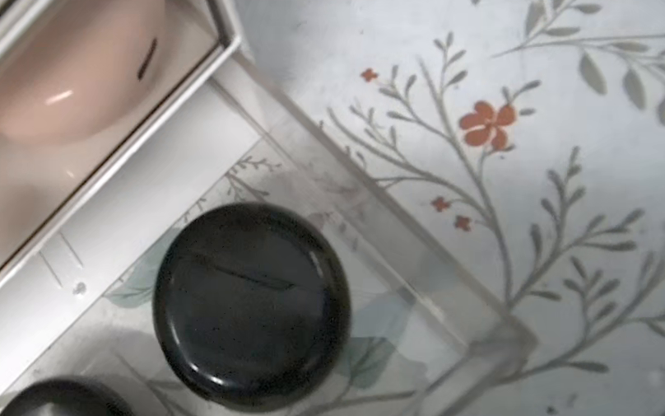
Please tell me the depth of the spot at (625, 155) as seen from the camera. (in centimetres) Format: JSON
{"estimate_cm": 16.6}
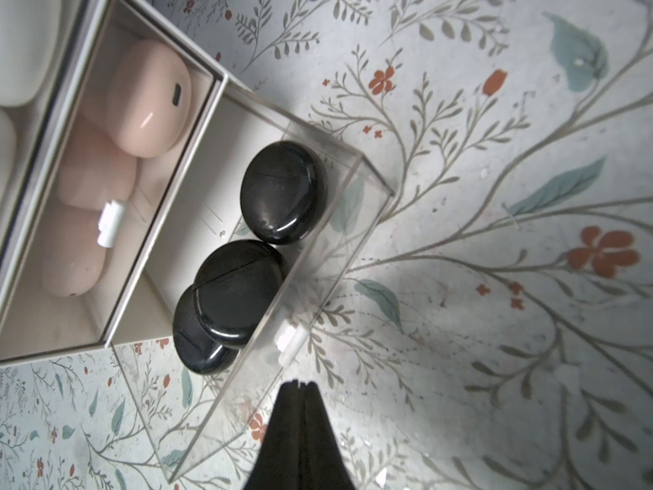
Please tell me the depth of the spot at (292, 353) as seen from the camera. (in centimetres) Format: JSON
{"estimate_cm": 13.8}
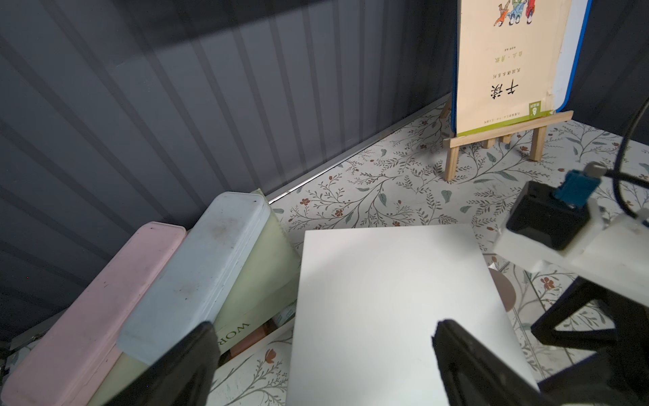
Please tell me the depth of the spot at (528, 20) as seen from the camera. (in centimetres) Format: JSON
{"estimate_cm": 33.4}
